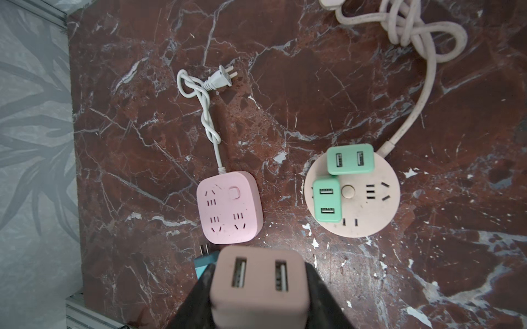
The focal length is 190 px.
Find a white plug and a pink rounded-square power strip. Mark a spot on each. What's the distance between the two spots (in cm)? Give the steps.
White plug: pixel (218, 80), depth ≈ 28.3 cm
Pink rounded-square power strip: pixel (229, 203), depth ≈ 27.6 cm
Difference in the image plane ≈ 17.6 cm
Depth difference = 28.3 - 27.6 = 0.7 cm
Total distance = √(difference in the image plane² + depth difference²) = √(17.6² + 0.7²) = 17.6 cm
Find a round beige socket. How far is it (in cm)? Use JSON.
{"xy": [370, 192], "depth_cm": 20.8}
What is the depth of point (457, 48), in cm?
17.9
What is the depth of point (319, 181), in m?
0.185
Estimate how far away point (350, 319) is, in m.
0.246
